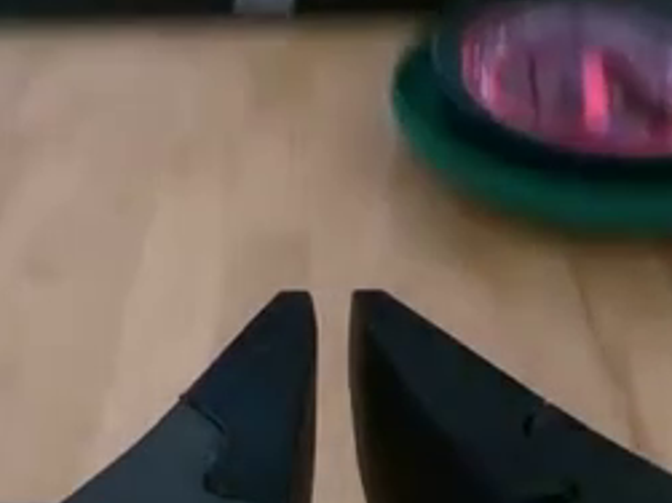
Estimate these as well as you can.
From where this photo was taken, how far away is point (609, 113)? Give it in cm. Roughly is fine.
Its depth is about 53cm.
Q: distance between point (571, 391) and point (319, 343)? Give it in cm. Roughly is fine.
Estimated: 12cm.
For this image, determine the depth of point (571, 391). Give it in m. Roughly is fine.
Close to 0.42m.
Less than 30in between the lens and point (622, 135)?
Yes.
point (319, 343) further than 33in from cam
No.
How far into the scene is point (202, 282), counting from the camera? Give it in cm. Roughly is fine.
Somewhere near 47cm.
